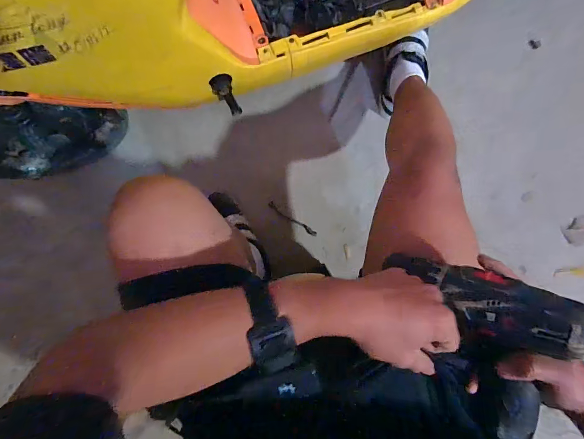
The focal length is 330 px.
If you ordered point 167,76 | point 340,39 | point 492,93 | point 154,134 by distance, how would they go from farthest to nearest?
point 492,93, point 154,134, point 340,39, point 167,76

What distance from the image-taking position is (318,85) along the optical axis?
2.775 feet

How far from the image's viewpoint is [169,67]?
50.0 cm

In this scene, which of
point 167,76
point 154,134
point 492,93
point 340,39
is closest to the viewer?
point 167,76

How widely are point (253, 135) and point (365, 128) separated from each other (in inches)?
11.12

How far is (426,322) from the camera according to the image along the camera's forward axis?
0.945 feet

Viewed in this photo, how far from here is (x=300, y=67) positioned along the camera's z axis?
58.9cm

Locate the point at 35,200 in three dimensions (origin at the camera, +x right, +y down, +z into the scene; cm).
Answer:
(-53.6, -4.0, 68.9)

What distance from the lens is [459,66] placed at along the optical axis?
0.941 m

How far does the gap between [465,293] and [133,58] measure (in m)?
0.499

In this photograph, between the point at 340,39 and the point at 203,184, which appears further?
the point at 203,184

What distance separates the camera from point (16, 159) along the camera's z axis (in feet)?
2.046

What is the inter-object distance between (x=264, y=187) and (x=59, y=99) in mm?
460

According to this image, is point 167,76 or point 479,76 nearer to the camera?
point 167,76

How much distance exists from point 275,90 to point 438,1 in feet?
1.344

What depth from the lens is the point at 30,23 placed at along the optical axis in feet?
1.111

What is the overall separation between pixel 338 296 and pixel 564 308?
182mm

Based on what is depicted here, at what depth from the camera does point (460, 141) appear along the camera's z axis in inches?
38.69

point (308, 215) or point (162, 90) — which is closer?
point (162, 90)

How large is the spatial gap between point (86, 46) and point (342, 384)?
47.7 cm

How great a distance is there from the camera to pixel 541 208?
0.850 metres

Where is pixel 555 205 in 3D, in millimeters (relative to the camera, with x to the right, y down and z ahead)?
(669, -36, 837)

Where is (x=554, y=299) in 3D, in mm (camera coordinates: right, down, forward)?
(219, 67, 275)
